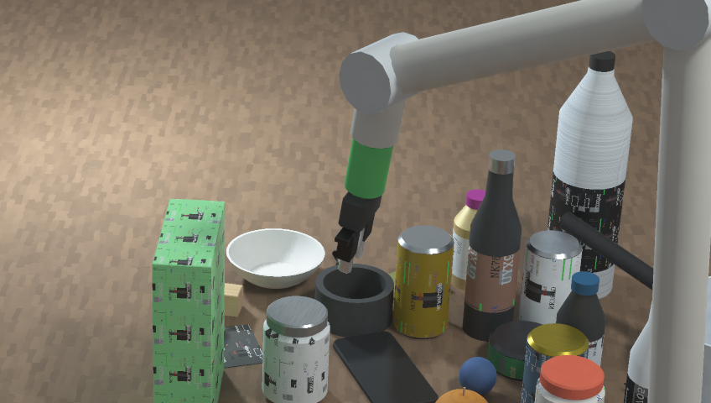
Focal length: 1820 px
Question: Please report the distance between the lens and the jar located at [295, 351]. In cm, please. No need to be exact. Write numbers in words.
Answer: One hundred ninety-seven centimetres.

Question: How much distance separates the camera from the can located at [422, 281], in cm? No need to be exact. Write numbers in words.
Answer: Two hundred eleven centimetres.

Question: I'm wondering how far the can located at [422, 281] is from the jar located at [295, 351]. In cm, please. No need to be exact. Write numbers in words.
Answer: Twenty-one centimetres.

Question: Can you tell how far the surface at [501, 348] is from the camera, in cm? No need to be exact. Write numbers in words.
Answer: Two hundred eight centimetres.

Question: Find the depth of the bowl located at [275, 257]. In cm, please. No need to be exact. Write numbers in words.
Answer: Two hundred thirty centimetres.

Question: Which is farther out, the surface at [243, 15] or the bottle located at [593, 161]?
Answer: The surface at [243, 15].

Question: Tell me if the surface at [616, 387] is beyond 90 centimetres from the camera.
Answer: Yes.

